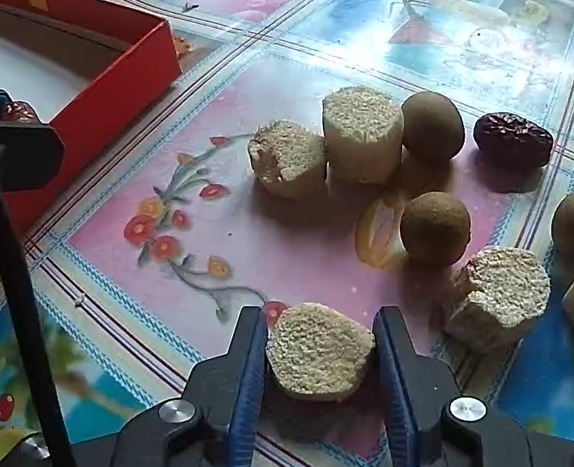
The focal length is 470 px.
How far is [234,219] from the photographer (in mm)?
157

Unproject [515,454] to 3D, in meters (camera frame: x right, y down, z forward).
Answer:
(0.038, 0.038, 0.065)

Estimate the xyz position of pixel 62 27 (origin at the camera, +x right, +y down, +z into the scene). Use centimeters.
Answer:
(-13.1, -11.6, 22.8)

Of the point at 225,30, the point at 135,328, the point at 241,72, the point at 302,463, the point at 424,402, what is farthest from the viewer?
the point at 225,30

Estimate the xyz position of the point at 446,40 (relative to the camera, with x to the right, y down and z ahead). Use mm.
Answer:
(77, -93, 202)

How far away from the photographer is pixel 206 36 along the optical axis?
224mm

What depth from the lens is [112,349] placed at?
13.3 cm

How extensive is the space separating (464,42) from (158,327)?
18.4 cm

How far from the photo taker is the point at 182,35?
8.97 inches

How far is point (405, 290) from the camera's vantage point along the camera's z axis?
135mm

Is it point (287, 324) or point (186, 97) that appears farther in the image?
point (186, 97)

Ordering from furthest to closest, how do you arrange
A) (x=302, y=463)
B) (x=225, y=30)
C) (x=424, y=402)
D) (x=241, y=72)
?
(x=225, y=30) → (x=241, y=72) → (x=302, y=463) → (x=424, y=402)

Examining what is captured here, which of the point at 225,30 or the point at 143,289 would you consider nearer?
the point at 143,289

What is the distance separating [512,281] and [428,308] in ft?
0.088

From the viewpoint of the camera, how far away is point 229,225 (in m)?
0.155

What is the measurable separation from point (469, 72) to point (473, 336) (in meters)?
0.126

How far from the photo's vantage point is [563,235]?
12.7 cm

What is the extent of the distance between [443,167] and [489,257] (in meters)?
0.051

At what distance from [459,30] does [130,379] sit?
0.211 meters

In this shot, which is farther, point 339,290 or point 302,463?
point 339,290

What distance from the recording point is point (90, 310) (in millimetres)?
142

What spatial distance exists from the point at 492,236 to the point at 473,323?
0.039m

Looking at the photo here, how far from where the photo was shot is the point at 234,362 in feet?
0.320
